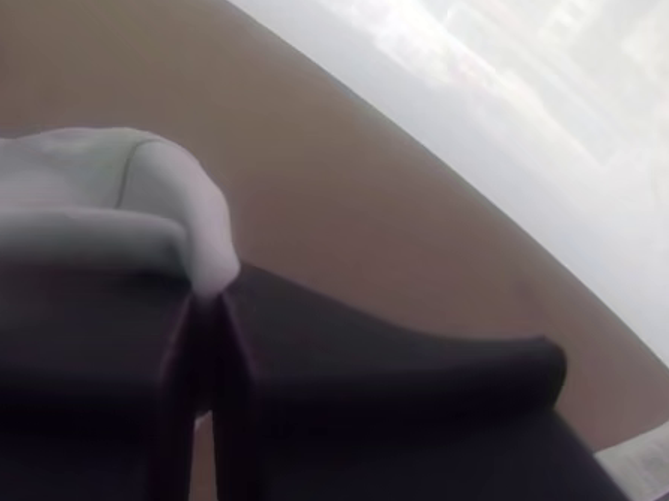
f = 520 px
> Is distance camera to the point at (273, 217) smaller than 20 inches? Answer in JSON.
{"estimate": true}
> Is distance camera to the point at (347, 157) smaller than 10 inches? Answer in JSON.
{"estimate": false}
> Is distance camera to the point at (433, 222) smaller than 20 inches? Answer in JSON.
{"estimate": true}
> Is distance camera to the point at (523, 178) smaller than 60 inches? Answer in JSON.
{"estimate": true}
